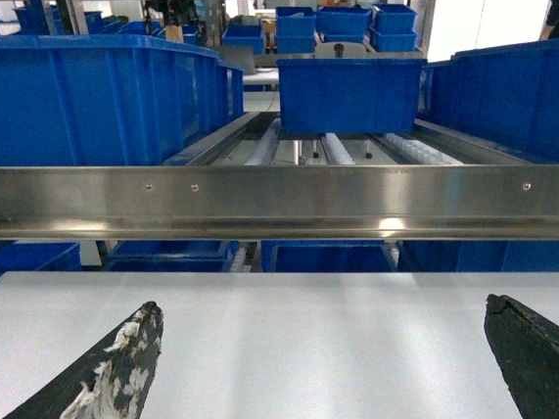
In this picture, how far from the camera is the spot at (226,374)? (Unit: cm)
41.9 cm
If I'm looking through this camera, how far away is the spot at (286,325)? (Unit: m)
0.484 m
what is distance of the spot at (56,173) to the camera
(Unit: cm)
48.4 cm
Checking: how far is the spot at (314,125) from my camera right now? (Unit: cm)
95.8 cm
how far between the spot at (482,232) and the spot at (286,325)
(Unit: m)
0.275 m
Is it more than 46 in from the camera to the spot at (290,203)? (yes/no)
No
